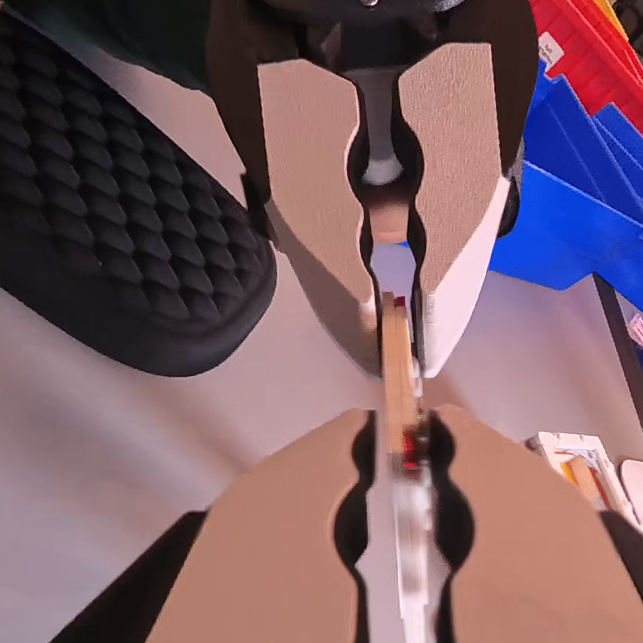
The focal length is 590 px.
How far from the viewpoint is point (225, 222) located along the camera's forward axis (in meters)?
0.321

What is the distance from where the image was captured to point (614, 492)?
29.3 cm

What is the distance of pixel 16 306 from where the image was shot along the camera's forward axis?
0.249m

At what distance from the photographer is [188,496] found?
0.232 metres

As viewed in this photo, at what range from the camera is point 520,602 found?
0.226 ft

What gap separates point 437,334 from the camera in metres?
0.154

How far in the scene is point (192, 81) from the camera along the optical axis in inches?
12.23
